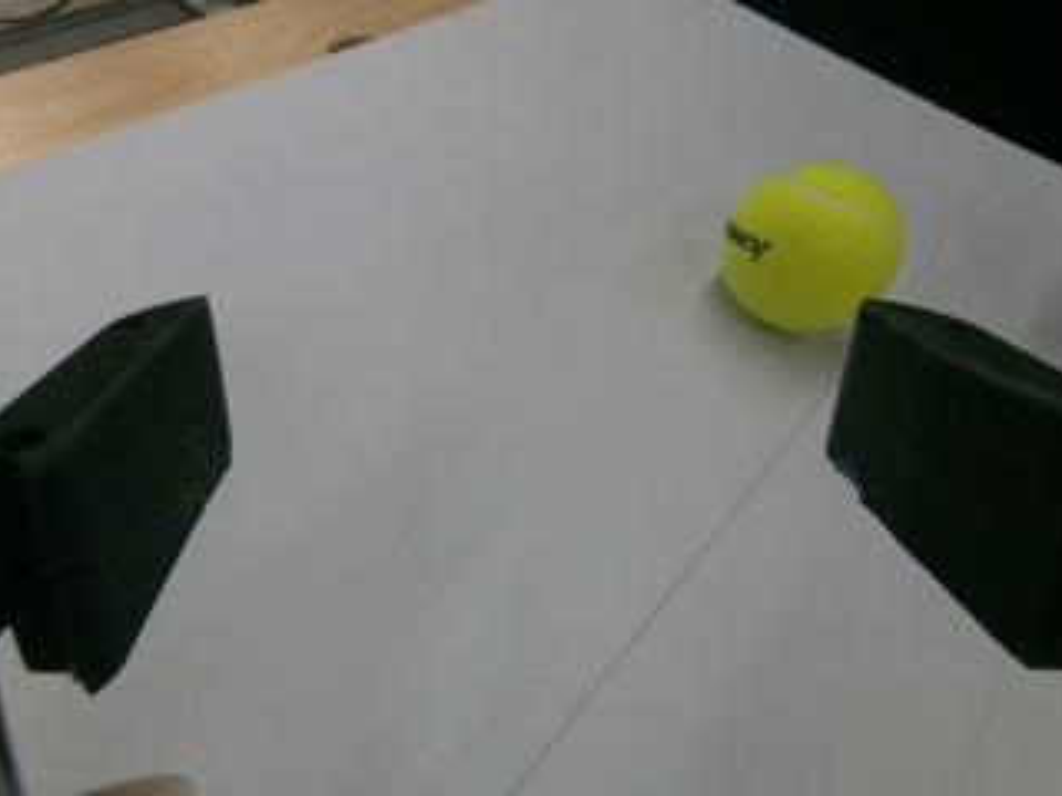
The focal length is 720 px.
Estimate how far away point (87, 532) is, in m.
0.07
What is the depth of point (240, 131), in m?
0.33
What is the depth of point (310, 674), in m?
0.19
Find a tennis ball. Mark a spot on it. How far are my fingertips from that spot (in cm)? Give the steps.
Where the fingertips would meet: at (548, 411), depth ≈ 11.2 cm
Tennis ball: at (814, 240), depth ≈ 26.1 cm
Forward = object depth − fingertip depth = 26.1 − 11.2 = 14.9 cm
Right of the fingertips ≈ 11.0 cm
Down from the fingertips ≈ -5.9 cm
Distance = √(forward² + right² + down²) = √(14.9² + 11.0² + (-5.9)²) = 19.4 cm
